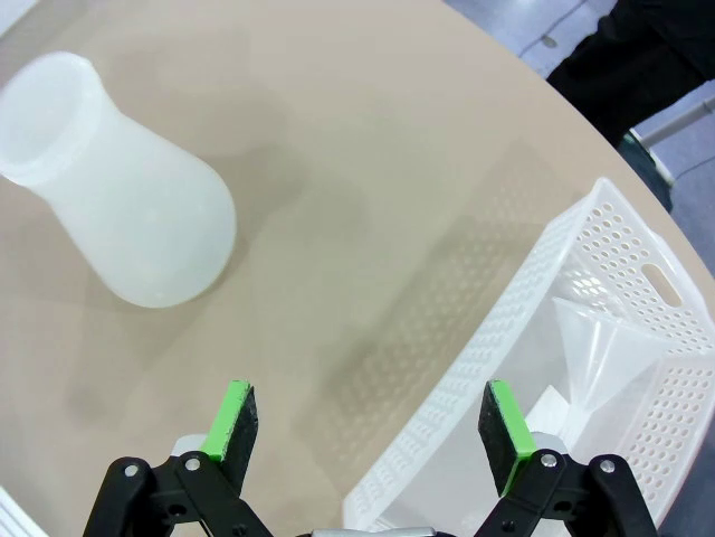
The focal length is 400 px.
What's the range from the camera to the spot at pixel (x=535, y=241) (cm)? approx. 30.1 cm
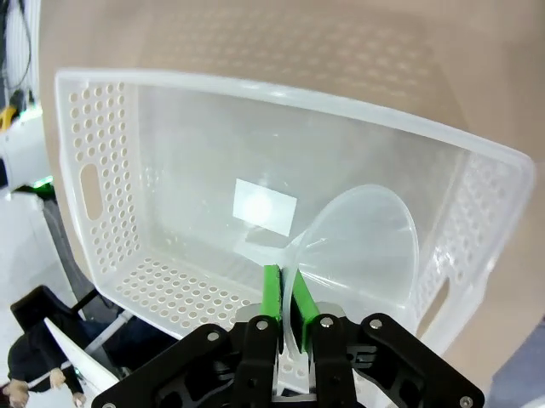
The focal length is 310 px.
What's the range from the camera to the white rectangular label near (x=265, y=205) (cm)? approx. 24.7 cm
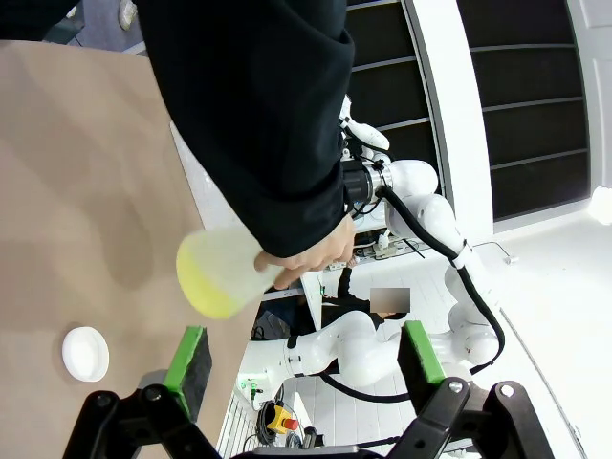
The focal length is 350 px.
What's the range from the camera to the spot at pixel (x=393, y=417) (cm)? approx. 269.2 cm
